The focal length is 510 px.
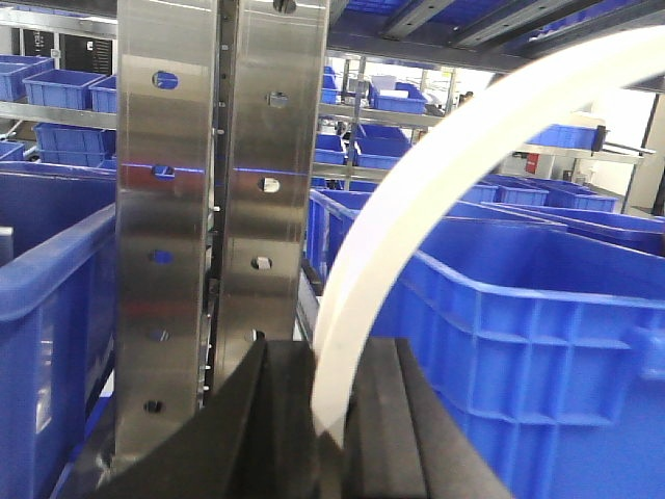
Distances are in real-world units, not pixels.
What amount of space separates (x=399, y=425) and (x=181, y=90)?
0.724ft

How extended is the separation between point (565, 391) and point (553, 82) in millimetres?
279

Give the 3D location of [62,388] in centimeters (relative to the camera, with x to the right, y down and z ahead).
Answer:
(-14.6, 9.2, 29.7)

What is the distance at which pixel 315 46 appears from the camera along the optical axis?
26.8 centimetres

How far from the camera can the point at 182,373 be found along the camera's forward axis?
0.308m

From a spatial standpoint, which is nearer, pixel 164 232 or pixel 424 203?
pixel 424 203

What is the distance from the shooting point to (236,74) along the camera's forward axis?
0.269m

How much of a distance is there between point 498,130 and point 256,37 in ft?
0.668

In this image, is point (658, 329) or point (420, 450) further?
point (658, 329)

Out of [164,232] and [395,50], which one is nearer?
[164,232]

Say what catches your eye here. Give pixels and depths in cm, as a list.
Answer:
- white PVC pipe (422, 198): 9.2 cm
- ribbed blue crate (540, 334): 30.8 cm

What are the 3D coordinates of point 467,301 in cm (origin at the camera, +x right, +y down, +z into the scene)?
(9.1, 4.5, 31.2)

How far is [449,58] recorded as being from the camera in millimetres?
961

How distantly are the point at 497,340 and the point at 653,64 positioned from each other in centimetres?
23.8

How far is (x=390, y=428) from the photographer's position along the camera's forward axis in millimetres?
82

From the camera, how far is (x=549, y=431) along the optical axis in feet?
1.055

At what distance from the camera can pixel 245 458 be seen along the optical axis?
8.1 centimetres

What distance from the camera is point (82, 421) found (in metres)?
0.338
